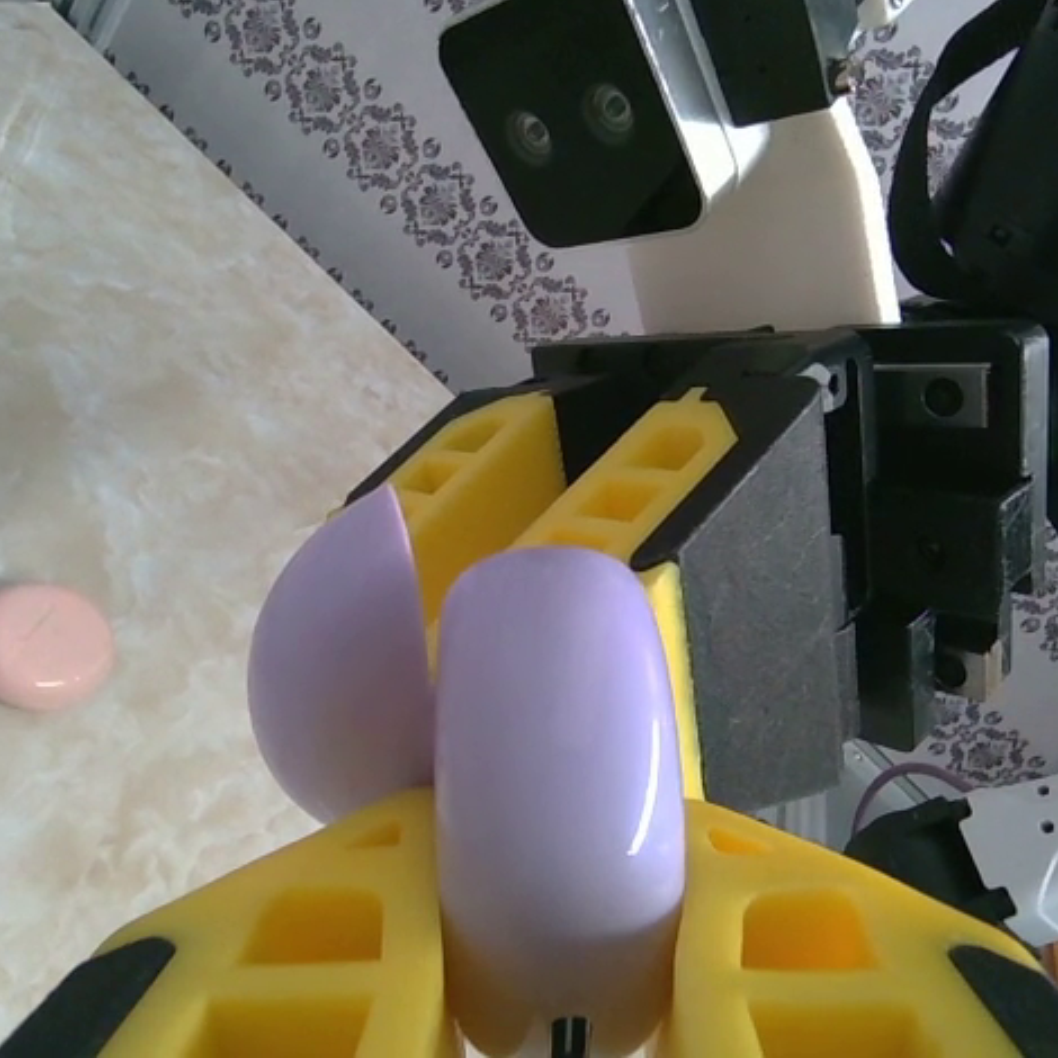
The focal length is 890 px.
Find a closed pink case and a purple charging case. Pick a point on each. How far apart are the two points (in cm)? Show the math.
Closed pink case: at (39, 644), depth ~ 31.3 cm
Purple charging case: at (557, 766), depth ~ 6.5 cm
Difference in the image plane ~ 18.5 cm
Depth difference = 31.3 - 6.5 = 24.8 cm
Distance = sqrt(difference in the image plane**2 + depth difference**2) = sqrt(18.5**2 + 24.8**2) = 30.9 cm
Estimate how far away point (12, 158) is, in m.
0.489
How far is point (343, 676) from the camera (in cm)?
9.0
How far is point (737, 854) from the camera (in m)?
0.076
